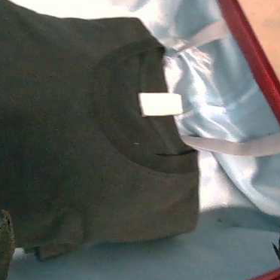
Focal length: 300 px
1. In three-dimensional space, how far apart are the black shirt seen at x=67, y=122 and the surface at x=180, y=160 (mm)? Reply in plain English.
The distance is about 125 millimetres.
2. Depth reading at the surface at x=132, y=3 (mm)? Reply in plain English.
About 393 millimetres.
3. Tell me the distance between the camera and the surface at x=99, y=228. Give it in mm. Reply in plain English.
About 262 millimetres.
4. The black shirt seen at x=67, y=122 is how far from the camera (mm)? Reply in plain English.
Close to 289 millimetres.
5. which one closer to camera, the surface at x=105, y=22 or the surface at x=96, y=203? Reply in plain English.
I'd say the surface at x=96, y=203.
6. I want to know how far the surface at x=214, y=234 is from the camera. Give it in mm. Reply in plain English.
The surface at x=214, y=234 sits about 324 millimetres away.
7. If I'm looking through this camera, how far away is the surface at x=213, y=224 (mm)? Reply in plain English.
I'd estimate 344 millimetres.
